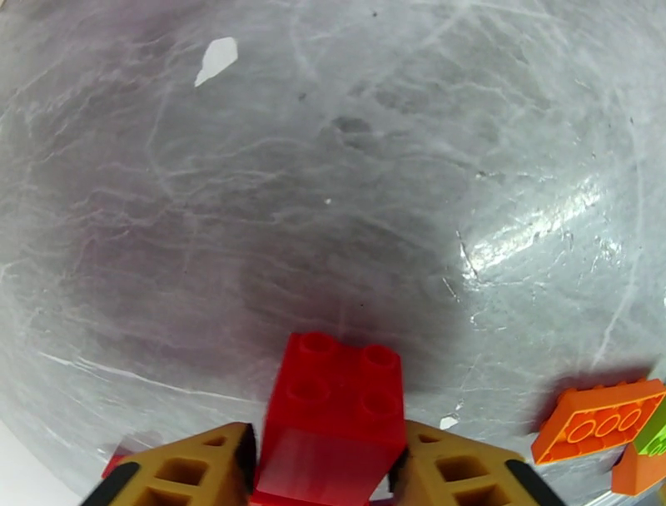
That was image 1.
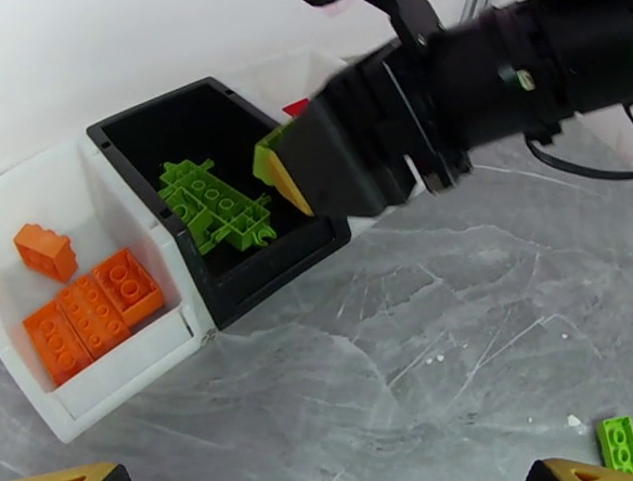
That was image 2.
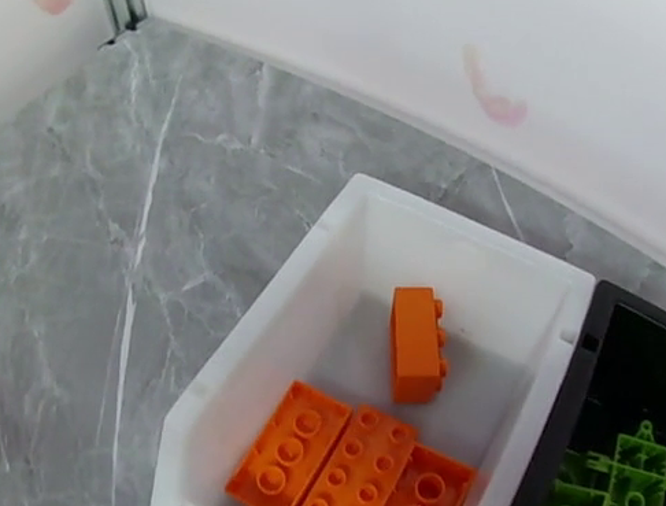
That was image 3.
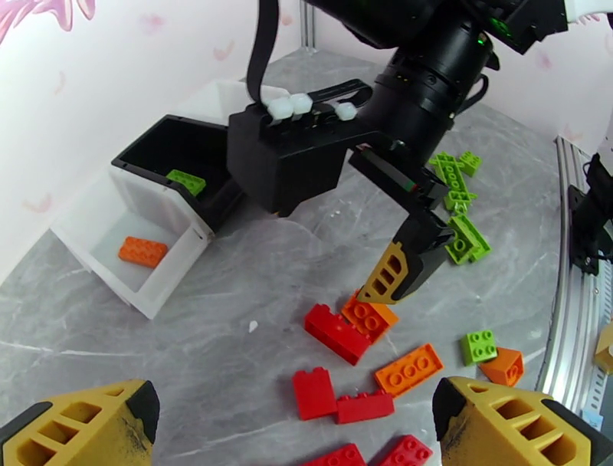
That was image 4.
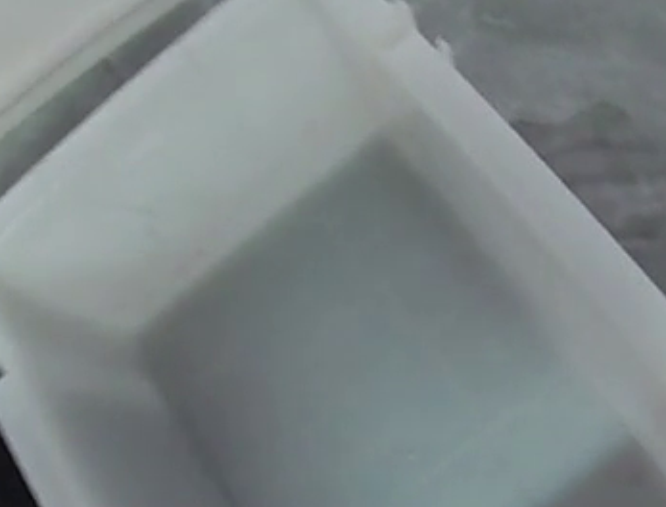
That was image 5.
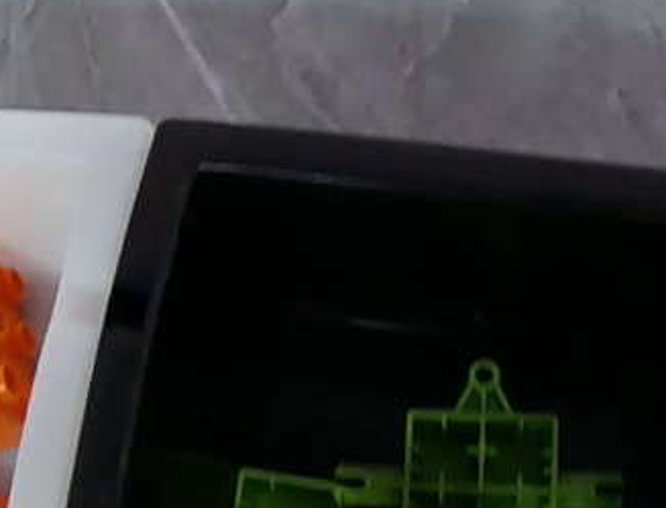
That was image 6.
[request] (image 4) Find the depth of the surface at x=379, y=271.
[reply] Around 19 centimetres.
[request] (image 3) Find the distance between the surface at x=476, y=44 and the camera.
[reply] Around 36 centimetres.
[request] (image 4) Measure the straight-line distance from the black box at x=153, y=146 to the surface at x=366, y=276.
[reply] Around 34 centimetres.
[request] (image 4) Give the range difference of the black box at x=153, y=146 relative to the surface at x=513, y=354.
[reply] Around 17 centimetres.
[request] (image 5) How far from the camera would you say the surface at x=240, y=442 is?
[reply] Around 22 centimetres.
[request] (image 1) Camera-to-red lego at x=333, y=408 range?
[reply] Around 7 centimetres.
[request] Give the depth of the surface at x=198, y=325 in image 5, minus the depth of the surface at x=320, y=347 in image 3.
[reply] -5 centimetres.
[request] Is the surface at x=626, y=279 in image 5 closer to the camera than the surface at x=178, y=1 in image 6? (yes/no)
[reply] Yes.
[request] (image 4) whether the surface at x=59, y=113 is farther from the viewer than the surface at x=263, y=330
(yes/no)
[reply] Yes.
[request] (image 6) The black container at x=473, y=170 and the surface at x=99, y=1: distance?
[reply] Around 18 centimetres.
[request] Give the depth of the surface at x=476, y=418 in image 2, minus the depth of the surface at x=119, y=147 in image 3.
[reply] -13 centimetres.
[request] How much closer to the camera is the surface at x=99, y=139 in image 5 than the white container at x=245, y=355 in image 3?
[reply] 4 centimetres.
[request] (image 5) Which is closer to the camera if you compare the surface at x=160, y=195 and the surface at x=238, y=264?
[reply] The surface at x=160, y=195.
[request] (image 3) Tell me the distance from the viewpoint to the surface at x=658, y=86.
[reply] Around 29 centimetres.
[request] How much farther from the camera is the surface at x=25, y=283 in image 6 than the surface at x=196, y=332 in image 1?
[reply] 12 centimetres.
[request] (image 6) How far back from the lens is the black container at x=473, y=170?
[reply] Around 13 centimetres.
